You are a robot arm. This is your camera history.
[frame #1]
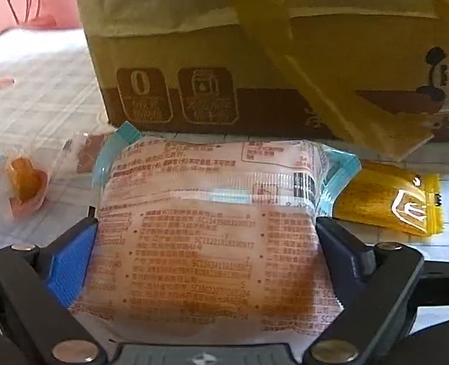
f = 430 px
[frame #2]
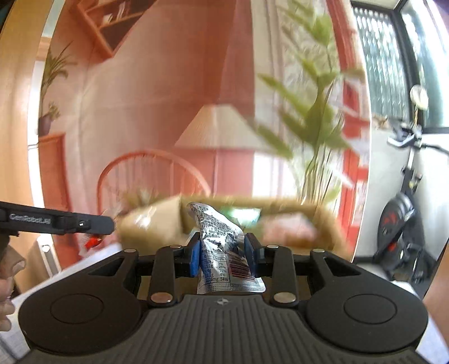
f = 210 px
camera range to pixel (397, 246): 34.5 in.
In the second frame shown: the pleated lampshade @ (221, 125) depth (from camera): 21.8 in.
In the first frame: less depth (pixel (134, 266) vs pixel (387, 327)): Pixel (387, 327).
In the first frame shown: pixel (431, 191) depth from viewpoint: 8.8 in.
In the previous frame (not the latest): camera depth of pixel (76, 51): 18.0 in.
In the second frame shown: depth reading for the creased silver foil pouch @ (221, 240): 5.0 in.
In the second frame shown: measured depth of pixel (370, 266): 44.7 in.
